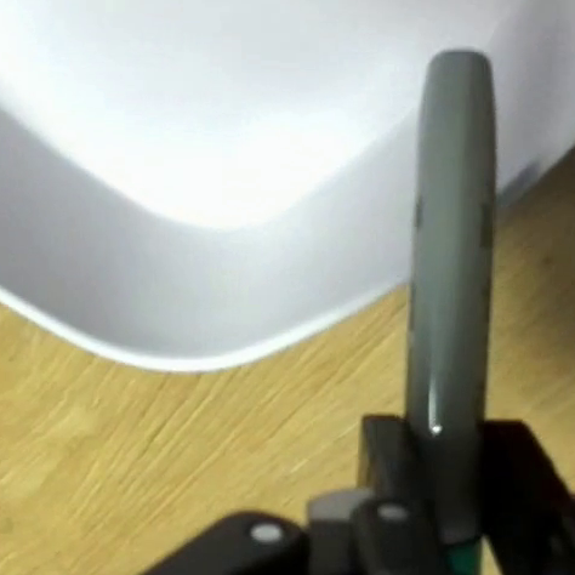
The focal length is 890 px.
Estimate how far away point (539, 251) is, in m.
0.270
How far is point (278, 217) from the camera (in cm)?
25.0
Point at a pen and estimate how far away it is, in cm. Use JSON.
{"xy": [454, 283], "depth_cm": 15.6}
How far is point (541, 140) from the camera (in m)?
0.181
